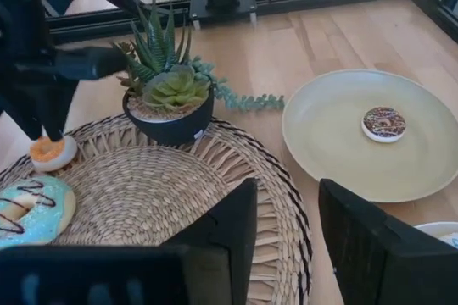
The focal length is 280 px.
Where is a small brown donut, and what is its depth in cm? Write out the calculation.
Position in the image: (383, 123)
Edges: (362, 124), (405, 124)
Span in the image = 405 - 362 = 43 px
Actual span ≈ 4.8 cm
Distance from the camera = focal length · actual span / span in the image = 280 · 4.8 / 43 = 31.3 cm
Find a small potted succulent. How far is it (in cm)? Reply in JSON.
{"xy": [168, 93], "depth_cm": 28.2}
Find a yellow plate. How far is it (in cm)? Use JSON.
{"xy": [347, 161], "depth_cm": 30.6}
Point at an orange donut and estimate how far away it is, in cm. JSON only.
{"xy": [53, 152], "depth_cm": 31.8}
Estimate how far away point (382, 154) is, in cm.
30.8
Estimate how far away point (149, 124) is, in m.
0.29
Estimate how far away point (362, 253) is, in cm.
7.0
